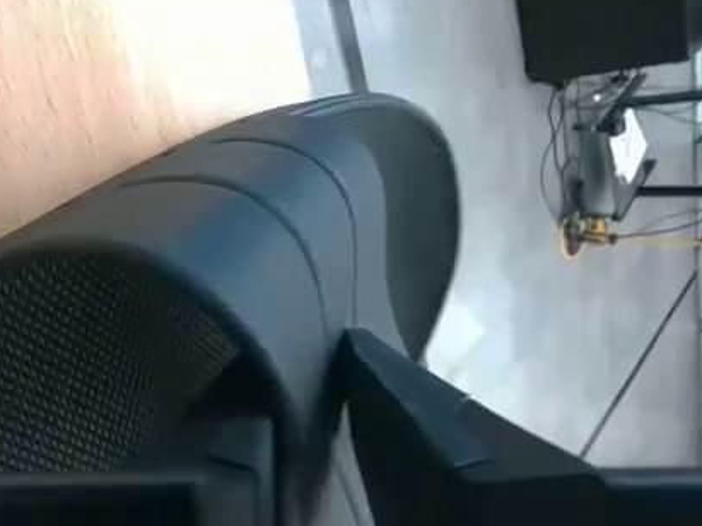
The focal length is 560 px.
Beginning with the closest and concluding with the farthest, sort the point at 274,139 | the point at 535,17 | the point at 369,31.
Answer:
the point at 274,139 → the point at 369,31 → the point at 535,17

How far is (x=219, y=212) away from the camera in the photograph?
9.9cm

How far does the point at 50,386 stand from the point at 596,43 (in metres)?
2.801

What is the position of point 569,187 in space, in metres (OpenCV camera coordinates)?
(1.137, -0.402, 3.113)

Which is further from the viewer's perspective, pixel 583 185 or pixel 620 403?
pixel 620 403

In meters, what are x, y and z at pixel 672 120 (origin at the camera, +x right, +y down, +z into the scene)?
(1.956, -0.879, 3.701)

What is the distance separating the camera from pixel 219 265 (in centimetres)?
8.8

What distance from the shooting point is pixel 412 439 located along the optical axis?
0.239ft

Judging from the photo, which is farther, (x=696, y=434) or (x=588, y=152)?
(x=696, y=434)

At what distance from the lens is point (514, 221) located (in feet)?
8.895

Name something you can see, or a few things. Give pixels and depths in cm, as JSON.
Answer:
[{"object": "black slide", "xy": [226, 277], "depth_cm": 8.7}]

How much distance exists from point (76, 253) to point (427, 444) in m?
0.063

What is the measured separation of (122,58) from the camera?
0.125 m

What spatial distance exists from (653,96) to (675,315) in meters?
1.902

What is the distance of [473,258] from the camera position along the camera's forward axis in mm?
2452

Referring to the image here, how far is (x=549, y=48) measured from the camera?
2625mm

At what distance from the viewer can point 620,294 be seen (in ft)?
12.268

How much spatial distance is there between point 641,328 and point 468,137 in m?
2.459
